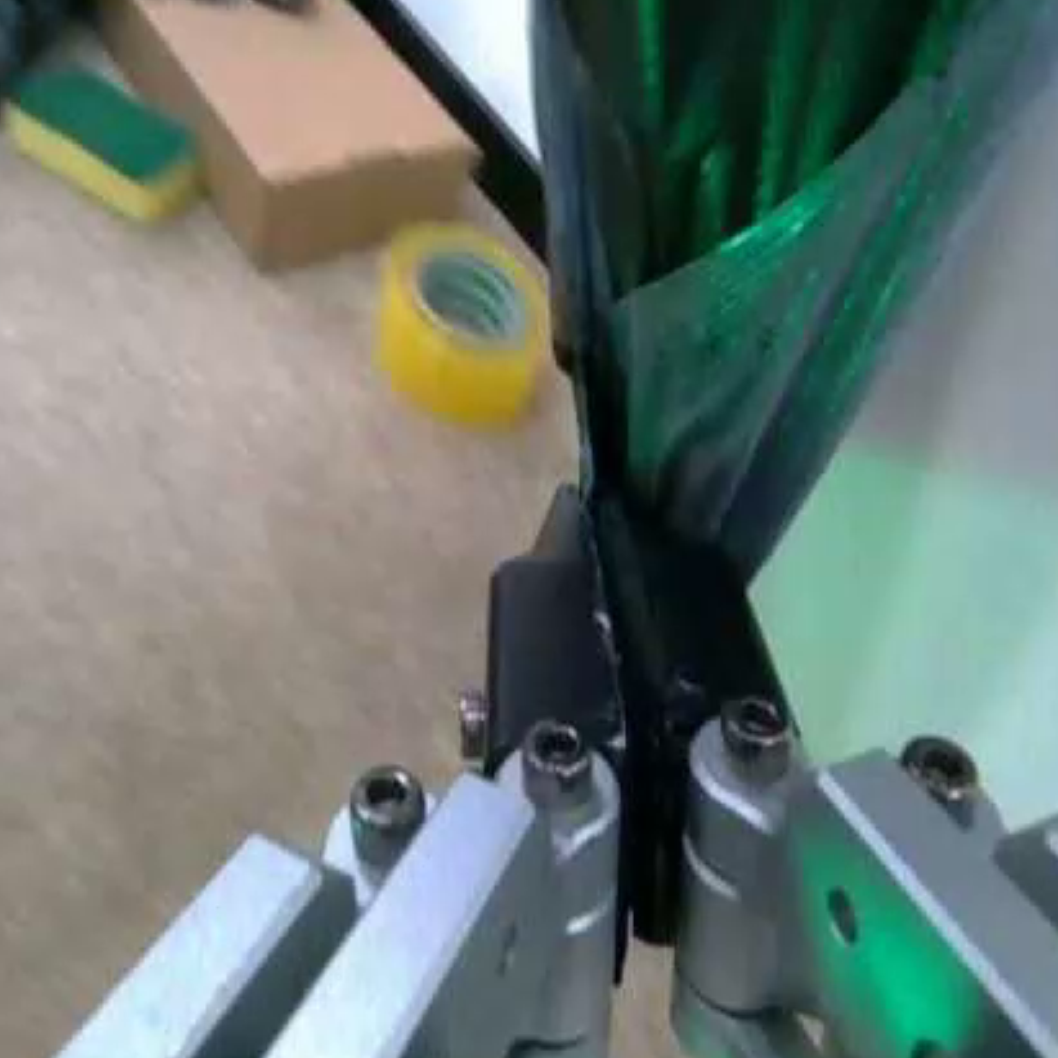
I'm curious how wide the sponge seen at column 104, row 132 is. [centimeters] Probably around 7.1 cm.
How far is the sponge seen at column 104, row 132 from me, looking through this camera? [centimeters] 56.6 cm or so.
